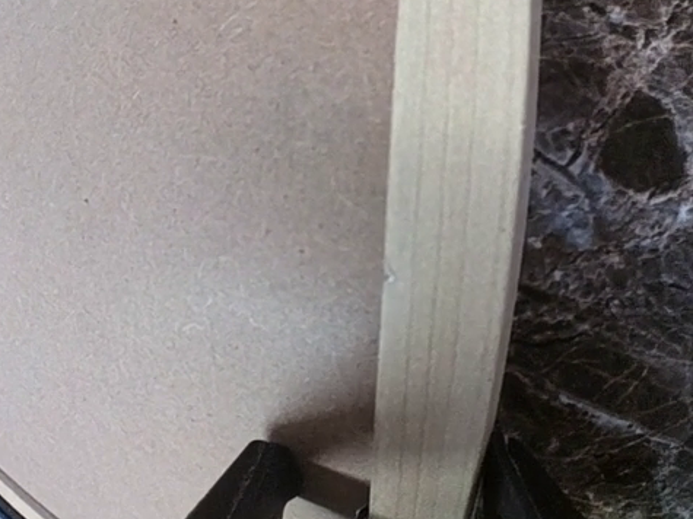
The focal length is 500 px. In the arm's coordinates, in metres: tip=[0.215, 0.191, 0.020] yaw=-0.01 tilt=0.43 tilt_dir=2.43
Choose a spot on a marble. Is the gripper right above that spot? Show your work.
Marble: pixel (684, 375)
Going straight down, the gripper lands at: (383, 461)
Error right in the image ≈ 0.058 m
Error up in the image ≈ 0.021 m
Image right, in the arm's axes = (cos(yaw), sin(yaw)) = (cos(-0.01), sin(-0.01)) = (1.000, -0.010)
Image up, in the arm's axes = (-sin(yaw), cos(yaw)) = (0.010, 1.000)
Move = error right × image right + error up × image up = 0.058 × (1.000, -0.010) + 0.021 × (0.010, 1.000) = (0.058, 0.020) m
New position = tip + move = (0.215, 0.191) + (0.058, 0.020) = (0.273, 0.211) m
Length of the move = √(0.058² + 0.020²) = 0.061 m
Lined up (within 0.02 m)? 0.061 ≥ 0.02, so no
